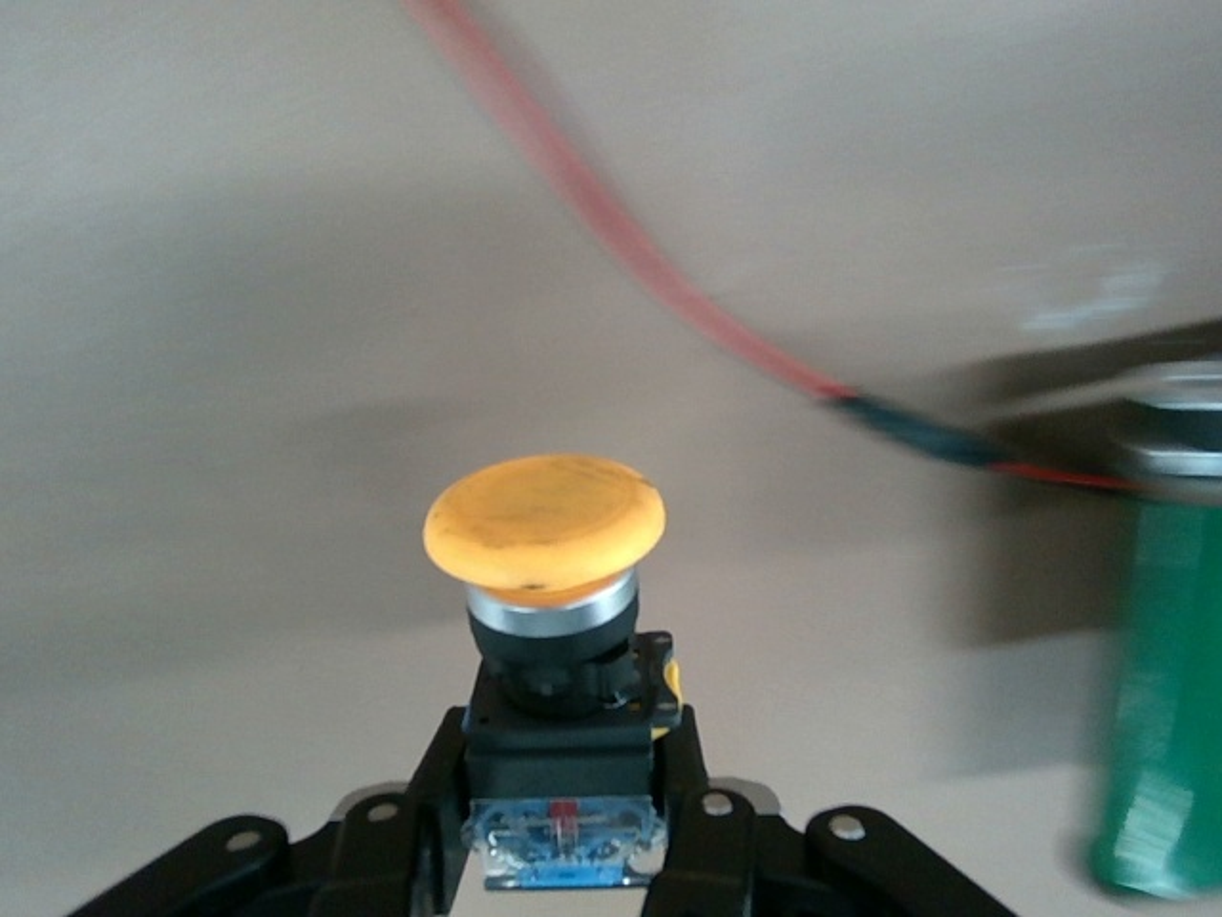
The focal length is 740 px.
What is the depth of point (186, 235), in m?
0.201
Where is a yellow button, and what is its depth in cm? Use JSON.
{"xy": [541, 530], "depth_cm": 11.5}
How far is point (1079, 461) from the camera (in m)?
0.241
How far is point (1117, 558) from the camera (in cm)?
25.9
